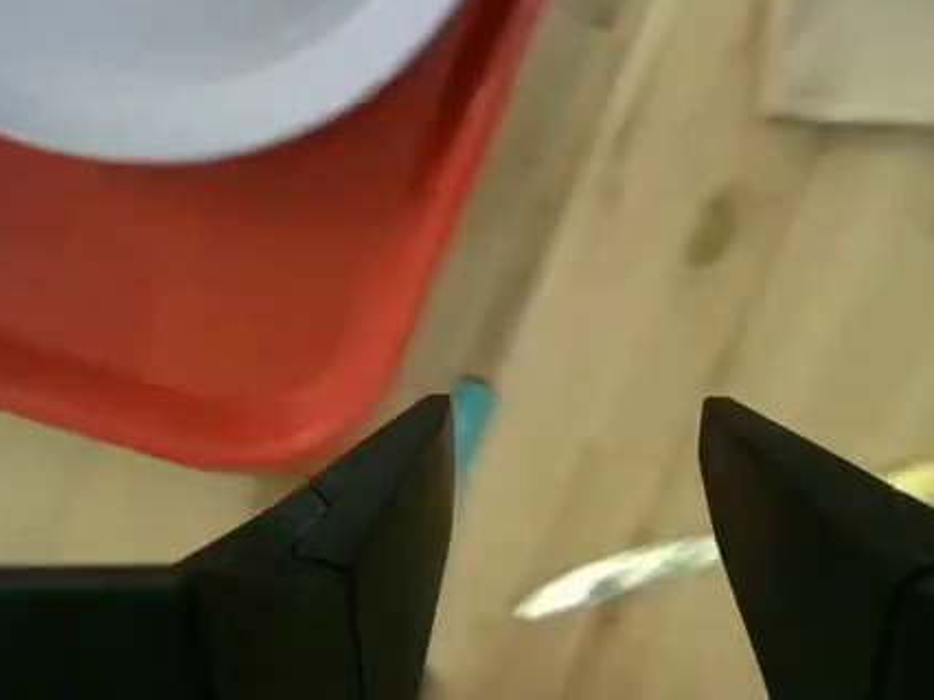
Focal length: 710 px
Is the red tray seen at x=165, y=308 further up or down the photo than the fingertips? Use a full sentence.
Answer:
The red tray seen at x=165, y=308 is further up in the photo.
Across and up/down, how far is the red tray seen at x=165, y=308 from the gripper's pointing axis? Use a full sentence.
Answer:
It's 15.3 centimetres left and 3.9 centimetres down in the gripper's frame.
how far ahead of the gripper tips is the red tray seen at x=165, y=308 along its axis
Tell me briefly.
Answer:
About 16.7 centimetres along the axis.
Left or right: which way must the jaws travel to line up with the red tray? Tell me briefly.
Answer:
It's left for the red tray.
